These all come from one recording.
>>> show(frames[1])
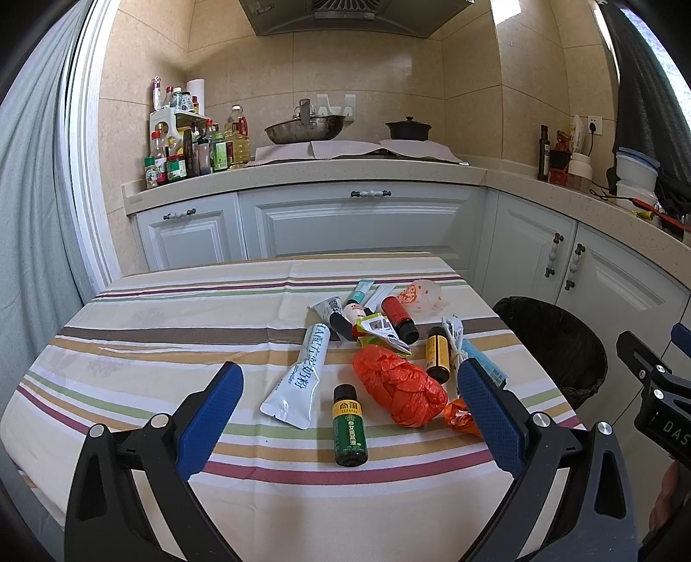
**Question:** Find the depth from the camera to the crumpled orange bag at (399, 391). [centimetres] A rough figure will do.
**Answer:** Approximately 19 cm

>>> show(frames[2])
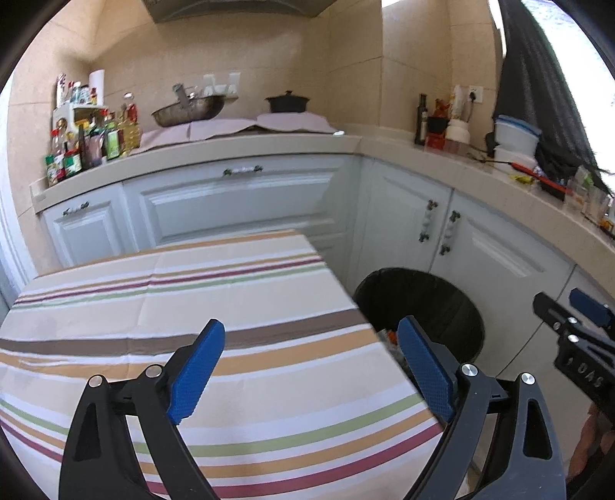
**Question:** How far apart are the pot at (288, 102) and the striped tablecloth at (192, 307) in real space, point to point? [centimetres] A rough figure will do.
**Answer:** Approximately 88 cm

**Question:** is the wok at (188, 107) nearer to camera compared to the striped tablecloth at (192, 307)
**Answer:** Nope

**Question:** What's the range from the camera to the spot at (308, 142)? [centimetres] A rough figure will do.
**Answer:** Approximately 67 cm

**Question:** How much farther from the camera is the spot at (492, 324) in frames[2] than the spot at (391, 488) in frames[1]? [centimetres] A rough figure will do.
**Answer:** 26 cm

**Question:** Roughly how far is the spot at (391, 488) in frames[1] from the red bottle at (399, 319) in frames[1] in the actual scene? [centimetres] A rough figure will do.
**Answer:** Approximately 19 cm

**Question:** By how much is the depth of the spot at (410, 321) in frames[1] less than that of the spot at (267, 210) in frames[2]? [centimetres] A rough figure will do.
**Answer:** 47 cm

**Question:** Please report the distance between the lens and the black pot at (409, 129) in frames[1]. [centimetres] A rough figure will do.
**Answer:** Approximately 89 cm

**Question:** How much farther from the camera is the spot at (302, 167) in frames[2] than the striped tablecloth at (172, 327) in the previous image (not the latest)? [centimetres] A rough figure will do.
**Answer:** 42 cm

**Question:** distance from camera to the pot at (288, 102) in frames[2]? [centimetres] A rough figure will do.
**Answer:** Approximately 81 cm

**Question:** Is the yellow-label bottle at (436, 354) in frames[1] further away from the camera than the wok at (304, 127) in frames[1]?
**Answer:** Nope

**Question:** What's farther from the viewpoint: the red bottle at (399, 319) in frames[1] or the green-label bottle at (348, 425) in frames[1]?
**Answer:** The red bottle

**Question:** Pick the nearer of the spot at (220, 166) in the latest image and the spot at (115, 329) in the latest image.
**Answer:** The spot at (115, 329) in the latest image

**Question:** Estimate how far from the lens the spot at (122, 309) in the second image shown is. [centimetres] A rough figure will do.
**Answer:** Approximately 26 cm

